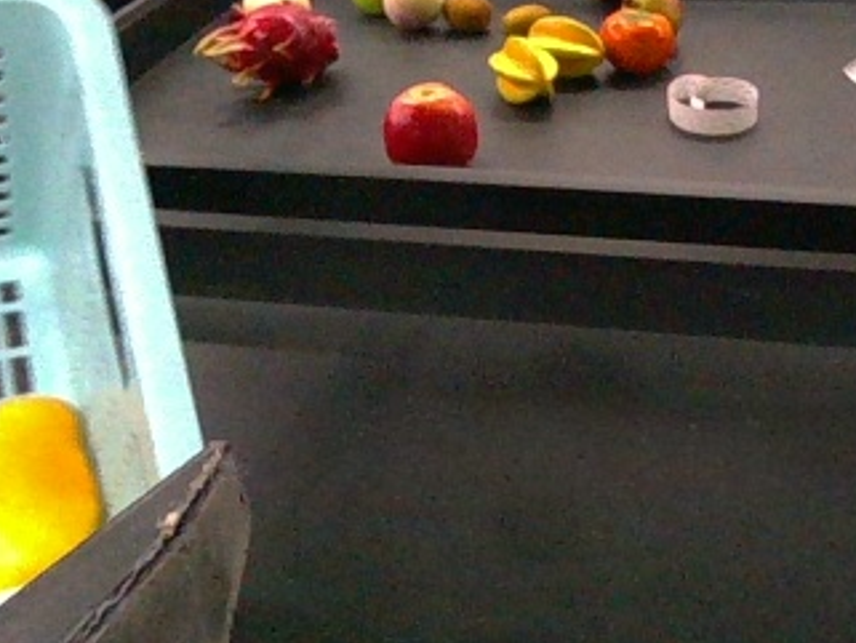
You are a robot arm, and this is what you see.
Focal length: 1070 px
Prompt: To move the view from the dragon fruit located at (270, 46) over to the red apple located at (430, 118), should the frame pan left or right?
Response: right

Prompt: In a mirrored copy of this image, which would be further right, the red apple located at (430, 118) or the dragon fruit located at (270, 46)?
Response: the dragon fruit

